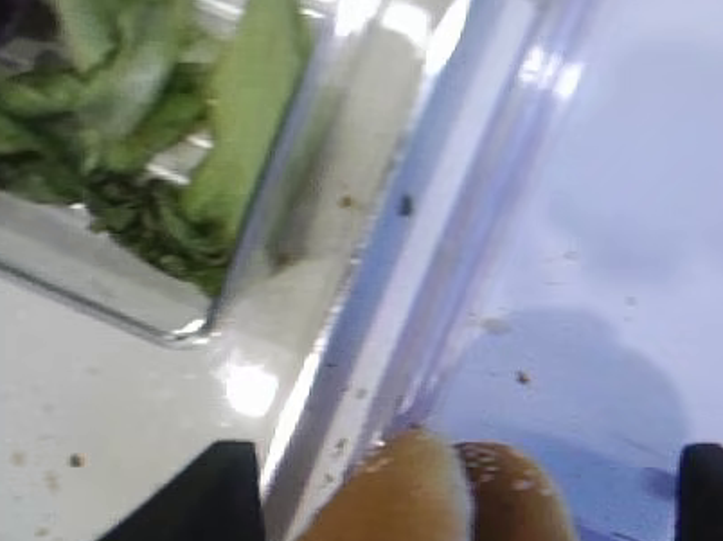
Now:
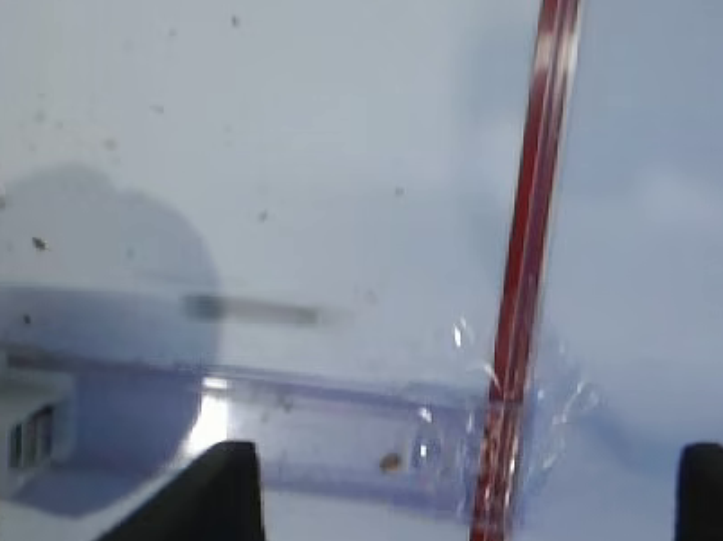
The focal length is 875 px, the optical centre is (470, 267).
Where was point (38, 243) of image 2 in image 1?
[521, 377]
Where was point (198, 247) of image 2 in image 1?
[682, 424]
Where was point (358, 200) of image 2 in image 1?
out of view
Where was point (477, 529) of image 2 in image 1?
out of view
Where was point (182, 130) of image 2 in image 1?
[705, 307]
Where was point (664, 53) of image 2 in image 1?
out of view
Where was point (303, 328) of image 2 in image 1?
out of view
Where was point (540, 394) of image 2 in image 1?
out of view
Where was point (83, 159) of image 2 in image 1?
[596, 308]
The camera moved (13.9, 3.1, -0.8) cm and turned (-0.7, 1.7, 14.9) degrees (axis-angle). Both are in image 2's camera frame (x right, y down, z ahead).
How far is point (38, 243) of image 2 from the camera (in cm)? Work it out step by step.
In image 1: (521, 377)
Lens distortion: small
Without the rotation = (521, 377) rotated by (0.7, -1.7, -14.9) degrees = (520, 353)
Disparity in x = 520 - 38 = 482 px
Pixels from centre = 520 - 470 = 50 px
Depth = (focal length · move right - pixels from centre · move ahead) / disparity = (875 · 13.9 - 50 · (-0.8)) / 482 = (12162.5 - (-40)) / 482 = 12202.5 / 482 = 25.3 cm
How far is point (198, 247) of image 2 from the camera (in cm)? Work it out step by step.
In image 1: (682, 424)
Lens distortion: small
Without the rotation = (682, 424) rotated by (0.7, -1.7, -14.9) degrees = (686, 356)
Disparity in x = 686 - 198 = 488 px
Pixels from centre = 686 - 470 = 216 px
Depth = (focal length · move right - pixels from centre · move ahead) / disparity = (875 · 13.9 - 216 · (-0.8)) / 488 = (12162.5 - (-172.8)) / 488 = 12335.3 / 488 = 25.3 cm
